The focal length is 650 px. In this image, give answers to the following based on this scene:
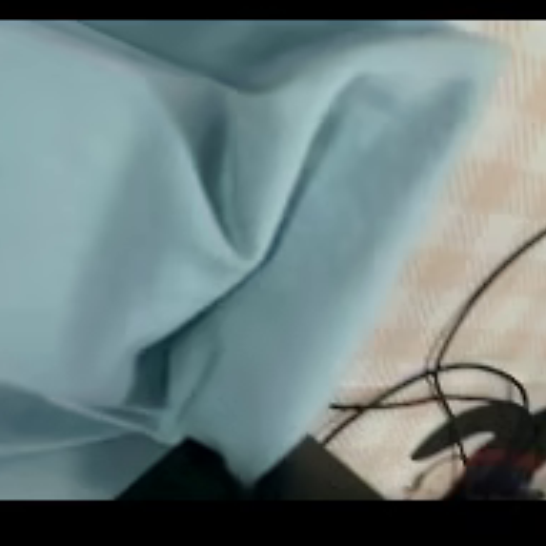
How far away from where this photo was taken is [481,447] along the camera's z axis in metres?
0.647

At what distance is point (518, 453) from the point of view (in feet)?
2.257

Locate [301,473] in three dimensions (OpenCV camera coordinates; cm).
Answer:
(0.6, 4.4, 14.3)

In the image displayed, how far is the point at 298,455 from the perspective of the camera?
0.155 meters

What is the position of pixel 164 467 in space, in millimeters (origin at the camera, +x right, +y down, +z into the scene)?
(-24, 43, 143)

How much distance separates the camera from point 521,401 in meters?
0.640

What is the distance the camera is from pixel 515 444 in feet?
2.216

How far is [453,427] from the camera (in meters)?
0.603

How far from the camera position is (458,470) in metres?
0.651

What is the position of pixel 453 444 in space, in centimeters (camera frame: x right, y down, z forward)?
(16.9, 16.1, 61.9)

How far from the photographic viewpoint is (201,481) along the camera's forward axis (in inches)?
5.36

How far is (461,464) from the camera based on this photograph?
64.8 cm
